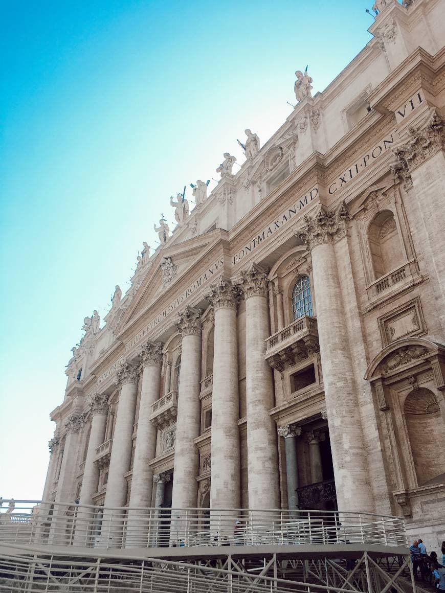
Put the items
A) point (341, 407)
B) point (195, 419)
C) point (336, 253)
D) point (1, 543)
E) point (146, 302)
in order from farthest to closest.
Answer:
point (146, 302), point (195, 419), point (336, 253), point (341, 407), point (1, 543)

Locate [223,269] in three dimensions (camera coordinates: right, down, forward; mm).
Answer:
(38, -1363, 27000)

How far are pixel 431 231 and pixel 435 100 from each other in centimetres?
551

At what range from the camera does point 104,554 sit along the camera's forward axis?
945 cm

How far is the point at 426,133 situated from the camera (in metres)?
18.1

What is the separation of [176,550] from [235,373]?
12.4 meters

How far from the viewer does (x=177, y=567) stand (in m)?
14.5

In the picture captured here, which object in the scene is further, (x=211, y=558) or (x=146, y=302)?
(x=146, y=302)

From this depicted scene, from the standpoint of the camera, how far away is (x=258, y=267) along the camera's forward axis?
25.2 meters

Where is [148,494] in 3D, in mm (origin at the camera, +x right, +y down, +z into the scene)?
(-3943, 10546, 28922)

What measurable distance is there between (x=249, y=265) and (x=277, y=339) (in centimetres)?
466

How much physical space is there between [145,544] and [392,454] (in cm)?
1237

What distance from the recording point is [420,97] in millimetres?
18969

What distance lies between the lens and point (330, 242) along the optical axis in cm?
2158

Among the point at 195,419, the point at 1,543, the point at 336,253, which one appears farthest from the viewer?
the point at 195,419

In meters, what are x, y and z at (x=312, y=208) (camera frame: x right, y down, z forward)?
(3.76, -3.67, 22.58)

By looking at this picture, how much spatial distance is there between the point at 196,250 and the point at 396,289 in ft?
48.6

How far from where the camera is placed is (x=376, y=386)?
57.2 ft

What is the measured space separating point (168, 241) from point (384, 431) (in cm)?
2425

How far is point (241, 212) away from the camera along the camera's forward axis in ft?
96.9

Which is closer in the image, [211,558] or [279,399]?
[211,558]

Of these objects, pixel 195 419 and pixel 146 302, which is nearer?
pixel 195 419

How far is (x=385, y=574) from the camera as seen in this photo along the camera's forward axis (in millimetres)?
12797
